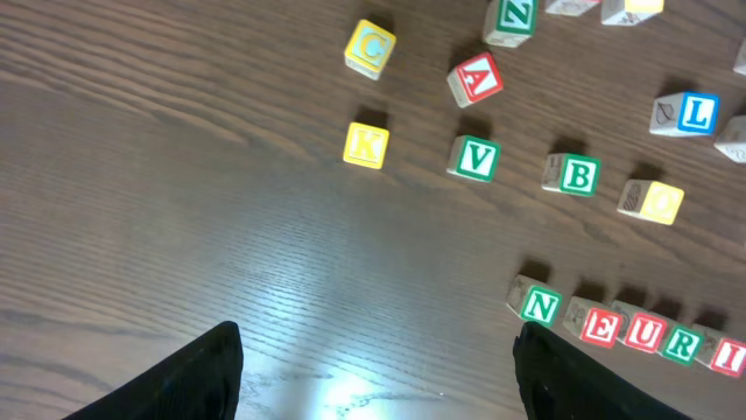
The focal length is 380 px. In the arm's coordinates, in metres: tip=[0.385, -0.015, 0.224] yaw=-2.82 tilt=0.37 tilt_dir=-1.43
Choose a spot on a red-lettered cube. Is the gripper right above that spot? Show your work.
Red-lettered cube: pixel (474, 82)
Spot straight below the gripper: (356, 223)
Gap right in the image ~ 0.088 m
Gap up in the image ~ 0.113 m
Image right, in the arm's axes = (cos(yaw), sin(yaw)) = (cos(-2.82), sin(-2.82)) = (-0.949, -0.316)
Image up, in the arm's axes = (-sin(yaw), cos(yaw)) = (0.316, -0.949)
Move = gap right * image right + gap up * image up = 0.088 * (-0.949, -0.316) + 0.113 * (0.316, -0.949) = (-0.048, -0.135) m
Goal = tip + move = (0.385, -0.015) + (-0.048, -0.135) = (0.337, -0.150) m
Length of the move = sqrt((-0.048)**2 + (-0.135)**2) = 0.143 m
Lined up (within 0.02 m)? 0.143 >= 0.02, so no
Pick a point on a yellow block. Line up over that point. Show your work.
Yellow block: pixel (366, 145)
Spot straight below the gripper: (356, 223)
Gap right in the image ~ 0.007 m
Gap up in the image ~ 0.064 m
Image right, in the arm's axes = (cos(yaw), sin(yaw)) = (cos(-2.82), sin(-2.82)) = (-0.949, -0.316)
Image up, in the arm's axes = (-sin(yaw), cos(yaw)) = (0.316, -0.949)
Move = gap right * image right + gap up * image up = 0.007 * (-0.949, -0.316) + 0.064 * (0.316, -0.949) = (0.014, -0.063) m
Goal = tip + move = (0.385, -0.015) + (0.014, -0.063) = (0.399, -0.078) m
Length of the move = sqrt(0.014**2 + (-0.063)**2) = 0.065 m
Lined up before the move (within 0.02 m)? 0.065 >= 0.02, so no
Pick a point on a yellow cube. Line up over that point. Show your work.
Yellow cube: pixel (371, 44)
Spot straight below the gripper: (356, 223)
Gap right in the image ~ 0.009 m
Gap up in the image ~ 0.138 m
Image right, in the arm's axes = (cos(yaw), sin(yaw)) = (cos(-2.82), sin(-2.82)) = (-0.949, -0.316)
Image up, in the arm's axes = (-sin(yaw), cos(yaw)) = (0.316, -0.949)
Move = gap right * image right + gap up * image up = 0.009 * (-0.949, -0.316) + 0.138 * (0.316, -0.949) = (0.035, -0.134) m
Goal = tip + move = (0.385, -0.015) + (0.035, -0.134) = (0.420, -0.149) m
Length of the move = sqrt(0.035**2 + (-0.134)**2) = 0.138 m
Lined up before the move (within 0.02 m)? 0.138 >= 0.02, so no
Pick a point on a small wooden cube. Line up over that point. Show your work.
Small wooden cube: pixel (516, 30)
Spot straight below the gripper: (356, 223)
Gap right in the image ~ 0.118 m
Gap up in the image ~ 0.151 m
Image right, in the arm's axes = (cos(yaw), sin(yaw)) = (cos(-2.82), sin(-2.82)) = (-0.949, -0.316)
Image up, in the arm's axes = (-sin(yaw), cos(yaw)) = (0.316, -0.949)
Move = gap right * image right + gap up * image up = 0.118 * (-0.949, -0.316) + 0.151 * (0.316, -0.949) = (-0.064, -0.181) m
Goal = tip + move = (0.385, -0.015) + (-0.064, -0.181) = (0.321, -0.196) m
Length of the move = sqrt((-0.064)**2 + (-0.181)**2) = 0.192 m
Lined up before the move (within 0.02 m)? 0.192 >= 0.02, so no
